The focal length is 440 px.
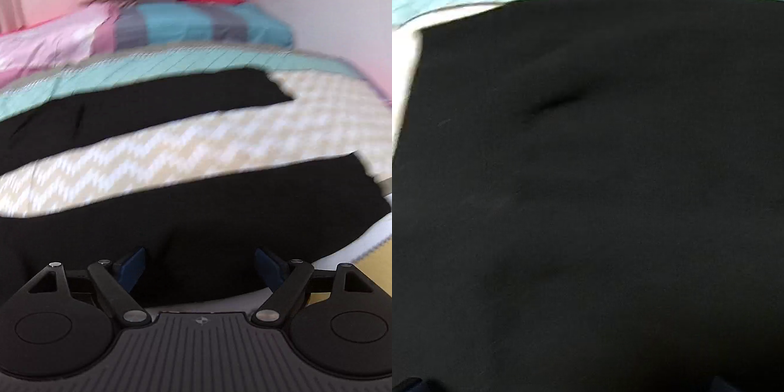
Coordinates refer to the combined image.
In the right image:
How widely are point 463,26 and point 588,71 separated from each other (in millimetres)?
95

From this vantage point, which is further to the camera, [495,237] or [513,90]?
[513,90]

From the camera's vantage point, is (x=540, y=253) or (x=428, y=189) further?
(x=428, y=189)

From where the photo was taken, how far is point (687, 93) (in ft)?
0.678

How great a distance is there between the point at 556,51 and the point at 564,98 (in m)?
0.035

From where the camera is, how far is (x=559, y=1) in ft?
0.823

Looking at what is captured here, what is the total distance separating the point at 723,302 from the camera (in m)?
0.145

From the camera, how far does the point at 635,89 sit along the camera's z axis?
210 mm

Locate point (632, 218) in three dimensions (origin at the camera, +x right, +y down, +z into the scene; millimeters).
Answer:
(17, 8, 167)

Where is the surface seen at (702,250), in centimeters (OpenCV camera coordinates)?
(4.2, 1.9, 15.6)

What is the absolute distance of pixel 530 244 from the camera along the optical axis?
6.52 inches

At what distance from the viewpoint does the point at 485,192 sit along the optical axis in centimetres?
18.4

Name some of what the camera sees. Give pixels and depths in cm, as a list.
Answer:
- pants (637, 202): 17.2 cm

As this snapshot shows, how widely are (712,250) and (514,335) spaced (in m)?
0.078

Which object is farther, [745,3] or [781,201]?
[745,3]

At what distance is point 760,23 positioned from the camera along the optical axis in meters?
0.232

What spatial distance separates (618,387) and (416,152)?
14.7 cm

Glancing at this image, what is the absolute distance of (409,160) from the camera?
20.3 centimetres
